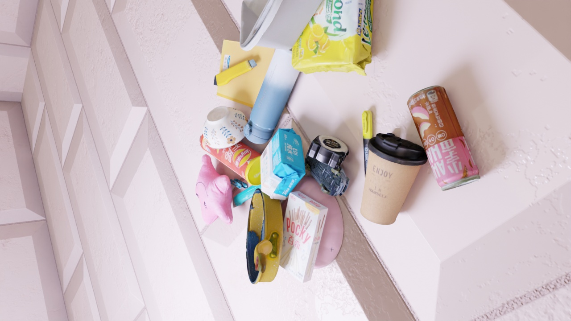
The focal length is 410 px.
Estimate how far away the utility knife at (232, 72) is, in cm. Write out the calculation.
Edge pixels: (214, 83), (254, 60)
Actual size across the line of sight ≈ 11.3 cm
Size in the image = √((254 - 214)² + (83 - 60)²) = 46 px
Depth = focal length × actual size / size in the image = 410 × 11.3 / 46 = 100.7 cm
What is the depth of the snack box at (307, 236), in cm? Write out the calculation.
Edge pixels: (309, 197), (292, 275)
Actual size across the line of sight ≈ 15.4 cm
Size in the image = √((309 - 292)² + (275 - 197)²) = 80 px
Depth = focal length × actual size / size in the image = 410 × 15.4 / 80 = 78.9 cm
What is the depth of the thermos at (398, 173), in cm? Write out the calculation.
Edge pixels: (405, 139), (365, 218)
Actual size across the line of sight ≈ 14.1 cm
Size in the image = √((405 - 365)² + (218 - 139)²) = 89 px
Depth = focal length × actual size / size in the image = 410 × 14.1 / 89 = 65.0 cm
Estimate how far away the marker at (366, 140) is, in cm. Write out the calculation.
Edge pixels: (362, 113), (365, 174)
Actual size across the line of sight ≈ 10.9 cm
Size in the image = √((365 - 362)² + (174 - 113)²) = 61 px
Depth = focal length × actual size / size in the image = 410 × 10.9 / 61 = 73.3 cm
